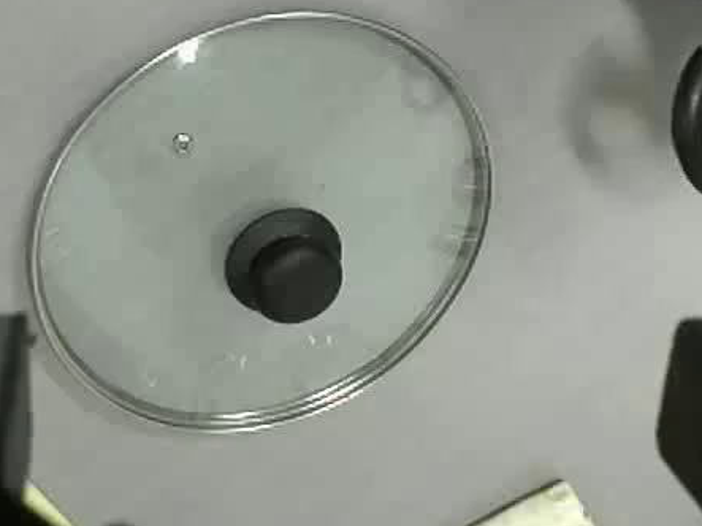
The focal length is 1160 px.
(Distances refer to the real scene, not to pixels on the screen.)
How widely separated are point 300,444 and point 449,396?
0.309ft

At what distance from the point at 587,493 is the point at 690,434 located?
2.195ft

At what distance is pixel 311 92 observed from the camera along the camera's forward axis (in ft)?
1.901

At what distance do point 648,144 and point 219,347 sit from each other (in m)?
0.258

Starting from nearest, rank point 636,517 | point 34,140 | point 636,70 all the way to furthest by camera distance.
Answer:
1. point 34,140
2. point 636,70
3. point 636,517

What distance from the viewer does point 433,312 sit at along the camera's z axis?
0.681 metres

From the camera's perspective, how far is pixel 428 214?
0.644 metres

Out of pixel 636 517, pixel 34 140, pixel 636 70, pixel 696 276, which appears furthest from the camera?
pixel 636 517

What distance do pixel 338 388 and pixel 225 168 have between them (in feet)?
0.551

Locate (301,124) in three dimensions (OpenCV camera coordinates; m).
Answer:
(-0.025, -0.070, 0.586)

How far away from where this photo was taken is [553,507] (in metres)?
0.797

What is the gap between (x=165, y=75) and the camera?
1.788 feet

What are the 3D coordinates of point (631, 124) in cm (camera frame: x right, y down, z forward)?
(14.6, -7.5, 66.1)

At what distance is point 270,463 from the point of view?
0.702m

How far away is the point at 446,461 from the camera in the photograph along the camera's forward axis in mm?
752

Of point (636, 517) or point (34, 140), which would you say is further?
point (636, 517)

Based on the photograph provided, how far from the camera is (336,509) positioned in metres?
0.741

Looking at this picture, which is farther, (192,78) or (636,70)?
(636,70)

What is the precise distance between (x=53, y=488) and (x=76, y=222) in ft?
0.581

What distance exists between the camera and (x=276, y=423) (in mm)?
678

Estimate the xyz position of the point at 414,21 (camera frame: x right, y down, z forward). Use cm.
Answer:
(2.9, -11.8, 58.0)

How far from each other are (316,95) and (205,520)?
0.920 feet

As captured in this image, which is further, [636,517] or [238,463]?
[636,517]
